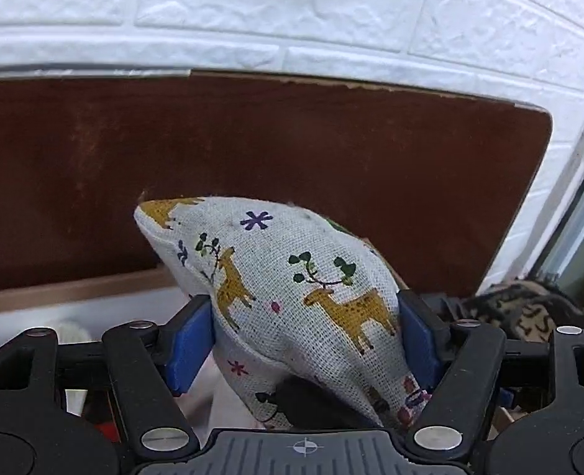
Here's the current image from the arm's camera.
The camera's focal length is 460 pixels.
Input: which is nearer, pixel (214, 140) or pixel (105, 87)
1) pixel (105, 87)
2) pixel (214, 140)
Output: 1
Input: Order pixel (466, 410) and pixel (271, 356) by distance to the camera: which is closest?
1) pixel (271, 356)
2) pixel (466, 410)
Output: 2
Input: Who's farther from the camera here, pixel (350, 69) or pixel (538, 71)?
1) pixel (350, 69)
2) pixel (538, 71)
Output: 2
